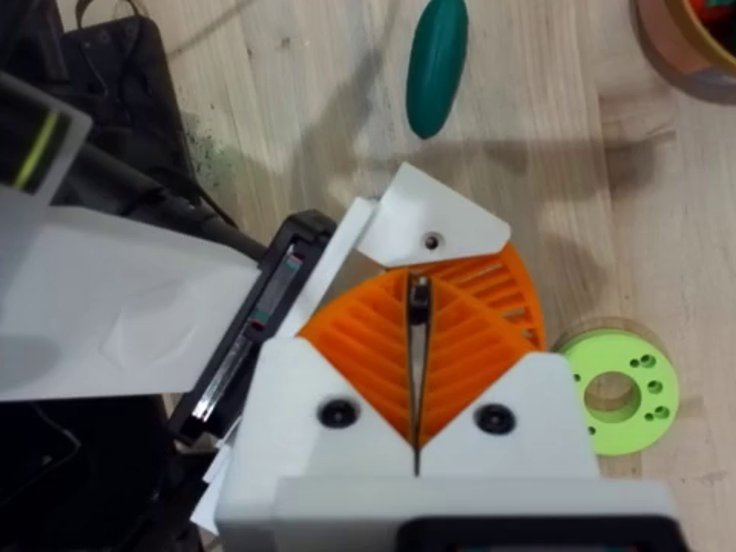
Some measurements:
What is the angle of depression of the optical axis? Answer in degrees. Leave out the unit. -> 74
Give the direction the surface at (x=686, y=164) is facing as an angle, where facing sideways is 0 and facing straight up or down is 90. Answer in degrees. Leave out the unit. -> 90
